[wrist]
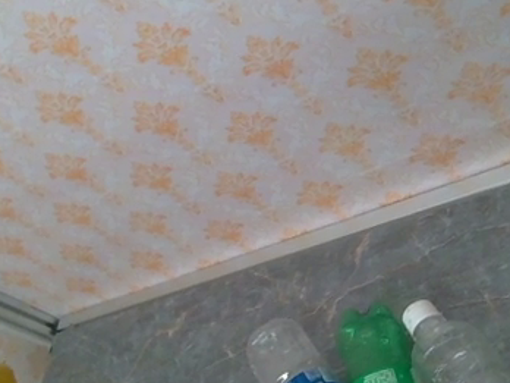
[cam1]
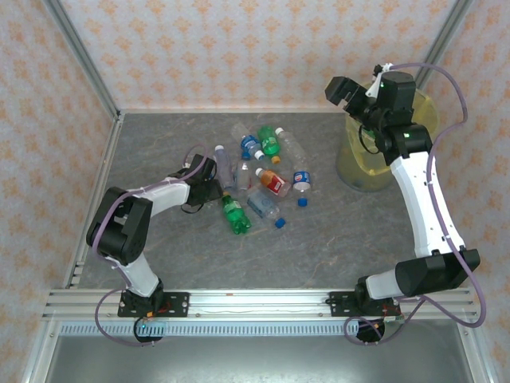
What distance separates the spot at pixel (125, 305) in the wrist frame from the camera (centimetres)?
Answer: 85.9 centimetres
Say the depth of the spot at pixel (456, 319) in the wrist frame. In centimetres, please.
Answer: 50.2 centimetres
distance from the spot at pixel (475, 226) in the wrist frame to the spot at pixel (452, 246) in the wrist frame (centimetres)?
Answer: 3.0 centimetres
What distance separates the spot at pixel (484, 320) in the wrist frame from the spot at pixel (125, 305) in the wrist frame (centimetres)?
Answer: 54.1 centimetres
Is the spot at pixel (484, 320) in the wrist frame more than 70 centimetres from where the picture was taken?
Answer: no
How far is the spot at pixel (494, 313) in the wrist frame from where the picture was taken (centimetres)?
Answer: 48.2 centimetres
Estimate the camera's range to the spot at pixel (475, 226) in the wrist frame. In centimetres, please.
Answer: 53.8 centimetres
